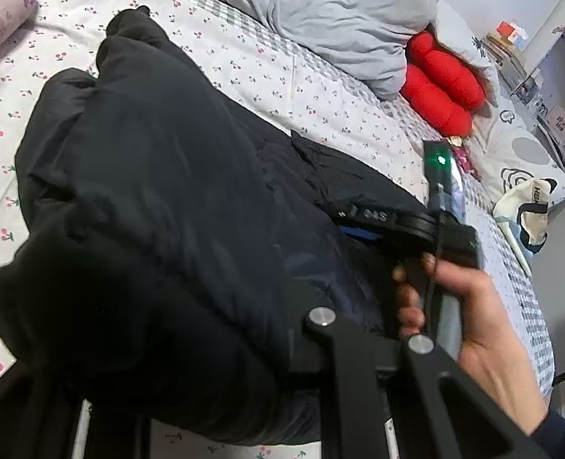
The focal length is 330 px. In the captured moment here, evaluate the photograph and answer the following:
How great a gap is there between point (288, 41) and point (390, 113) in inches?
15.17

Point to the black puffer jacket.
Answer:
(162, 222)

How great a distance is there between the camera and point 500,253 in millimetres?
657

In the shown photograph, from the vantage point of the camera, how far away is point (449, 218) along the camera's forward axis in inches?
9.36

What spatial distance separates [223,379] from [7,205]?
0.231 m

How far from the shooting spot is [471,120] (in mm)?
1001

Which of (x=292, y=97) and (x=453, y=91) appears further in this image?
(x=453, y=91)

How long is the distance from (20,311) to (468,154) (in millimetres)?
1219

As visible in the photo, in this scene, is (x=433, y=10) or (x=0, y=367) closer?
(x=0, y=367)

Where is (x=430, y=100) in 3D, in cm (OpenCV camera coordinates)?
(47.7, -37.7, 90.9)

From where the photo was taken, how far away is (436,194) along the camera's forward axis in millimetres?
253

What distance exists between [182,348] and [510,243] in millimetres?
931

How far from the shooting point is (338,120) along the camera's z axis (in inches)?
21.49

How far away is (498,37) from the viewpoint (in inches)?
43.48

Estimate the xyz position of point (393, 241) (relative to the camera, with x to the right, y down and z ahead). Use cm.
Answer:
(9.2, 1.2, 26.6)

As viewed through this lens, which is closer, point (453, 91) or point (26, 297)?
point (26, 297)

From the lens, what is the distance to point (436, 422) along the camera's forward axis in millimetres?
56

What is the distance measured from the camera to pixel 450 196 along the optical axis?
245 mm
